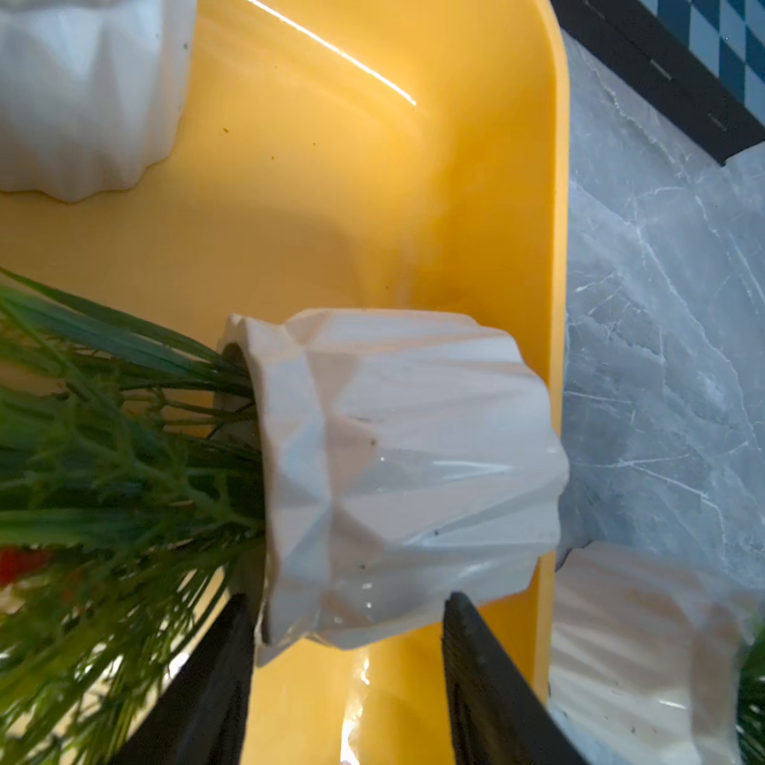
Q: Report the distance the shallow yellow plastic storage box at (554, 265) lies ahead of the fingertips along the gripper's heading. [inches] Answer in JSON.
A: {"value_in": 3.7}
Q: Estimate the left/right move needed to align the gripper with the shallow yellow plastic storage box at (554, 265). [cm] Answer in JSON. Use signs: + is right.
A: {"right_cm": 7.3}
